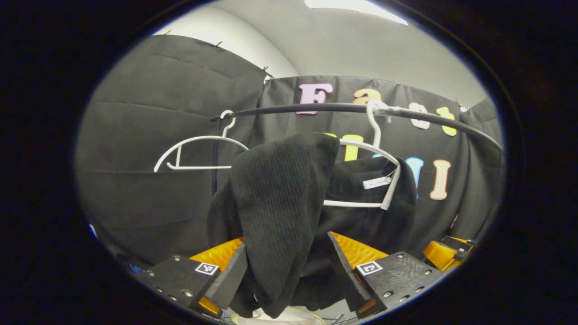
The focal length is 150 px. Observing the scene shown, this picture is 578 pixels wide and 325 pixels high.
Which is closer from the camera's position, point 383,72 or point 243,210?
point 243,210

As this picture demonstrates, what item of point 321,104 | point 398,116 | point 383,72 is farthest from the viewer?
point 383,72

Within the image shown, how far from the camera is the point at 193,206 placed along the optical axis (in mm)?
775

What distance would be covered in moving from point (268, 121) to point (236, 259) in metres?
1.101

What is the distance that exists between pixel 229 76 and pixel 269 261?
124.4 cm

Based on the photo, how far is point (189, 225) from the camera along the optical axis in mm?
737

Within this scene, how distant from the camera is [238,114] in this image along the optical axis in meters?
0.361

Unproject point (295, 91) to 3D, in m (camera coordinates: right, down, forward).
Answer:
(0.055, -0.700, 1.075)

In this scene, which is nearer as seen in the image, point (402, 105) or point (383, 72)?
point (402, 105)

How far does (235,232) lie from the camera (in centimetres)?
14.3

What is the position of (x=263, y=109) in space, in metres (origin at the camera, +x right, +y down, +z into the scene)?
(-0.060, -0.146, 0.313)

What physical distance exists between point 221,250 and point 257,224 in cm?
4.7

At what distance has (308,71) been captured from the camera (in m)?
2.399

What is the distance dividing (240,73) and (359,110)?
120.4 cm

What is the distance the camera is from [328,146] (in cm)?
15.8

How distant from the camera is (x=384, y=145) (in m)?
0.800

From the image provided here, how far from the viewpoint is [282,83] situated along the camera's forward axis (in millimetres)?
1137

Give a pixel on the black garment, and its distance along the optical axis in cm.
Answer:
(280, 203), 12.8 cm
